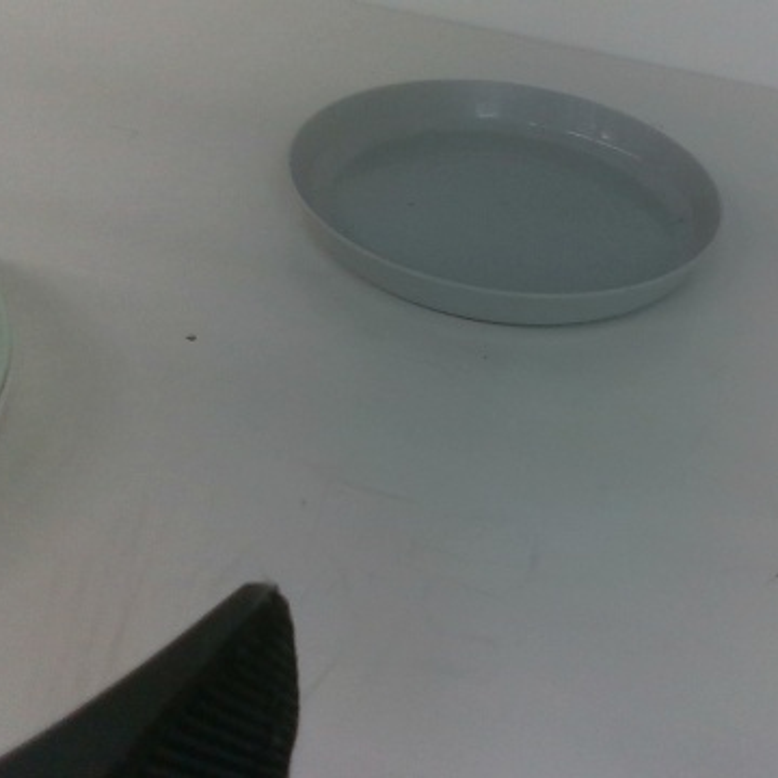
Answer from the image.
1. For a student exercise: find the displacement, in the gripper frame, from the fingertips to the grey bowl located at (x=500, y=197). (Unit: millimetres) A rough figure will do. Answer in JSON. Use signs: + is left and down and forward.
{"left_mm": 19, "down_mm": -4, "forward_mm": 341}
